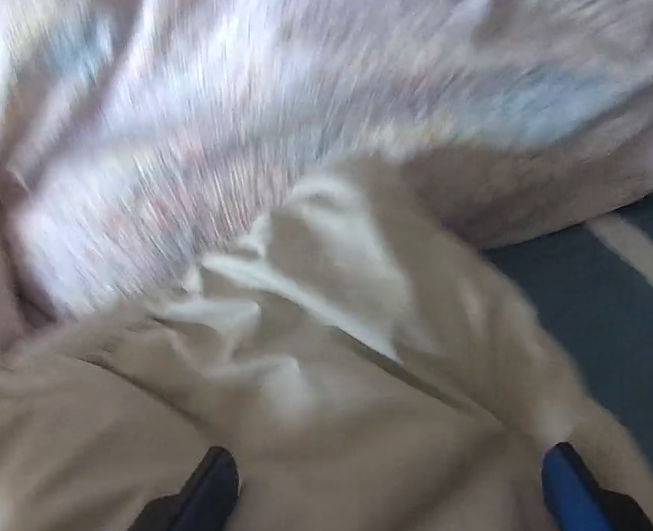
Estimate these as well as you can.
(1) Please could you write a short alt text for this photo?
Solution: A blurry close-up of rumpled tan fabric beside a fuzzy pastel textile, with two dark gripper tips at the bottom edge.
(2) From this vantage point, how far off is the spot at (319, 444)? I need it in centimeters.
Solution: 10.7 cm
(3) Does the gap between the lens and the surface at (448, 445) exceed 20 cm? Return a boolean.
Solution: false
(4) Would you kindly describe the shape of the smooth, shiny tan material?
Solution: It is an irregular, crumpled heap with soft folds and creases.
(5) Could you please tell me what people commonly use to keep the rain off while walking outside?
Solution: An umbrella
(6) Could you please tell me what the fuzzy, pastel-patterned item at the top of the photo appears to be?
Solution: A fluffy blanket or similar fabric
